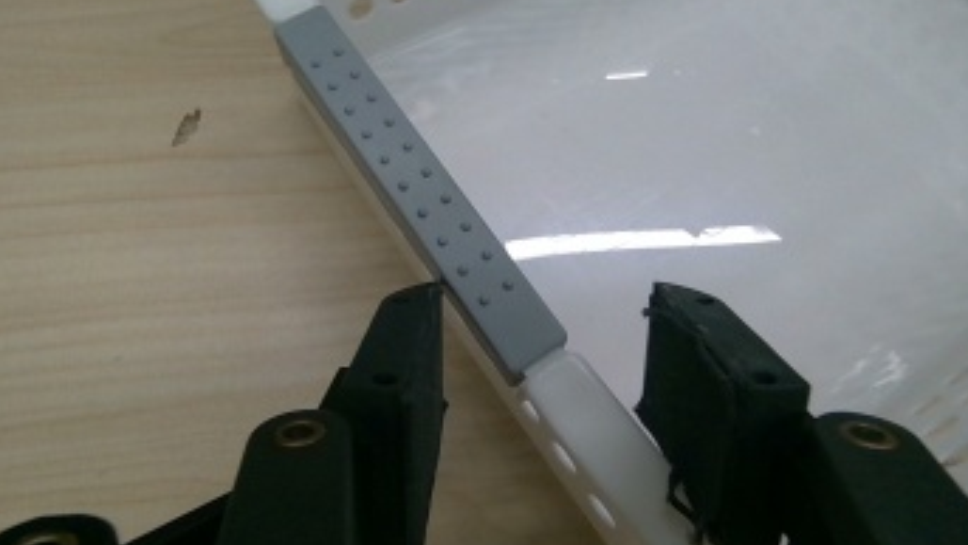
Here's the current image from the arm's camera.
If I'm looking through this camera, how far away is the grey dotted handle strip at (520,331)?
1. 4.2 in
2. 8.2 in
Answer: 1
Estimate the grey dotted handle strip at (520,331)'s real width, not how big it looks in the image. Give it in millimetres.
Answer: 15 mm
